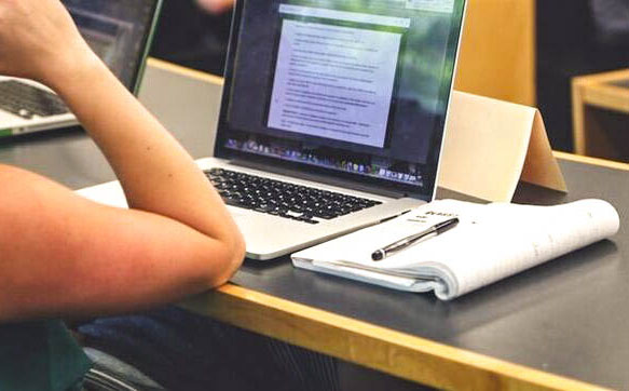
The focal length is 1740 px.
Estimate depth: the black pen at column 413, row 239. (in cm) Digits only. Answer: 177.9
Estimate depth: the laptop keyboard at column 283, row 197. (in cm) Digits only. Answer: 198.5
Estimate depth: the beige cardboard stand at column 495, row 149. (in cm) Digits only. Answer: 203.2
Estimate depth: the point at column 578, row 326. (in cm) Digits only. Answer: 164.9
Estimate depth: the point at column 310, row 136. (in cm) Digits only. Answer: 208.3
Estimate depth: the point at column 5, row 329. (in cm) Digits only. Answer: 164.3
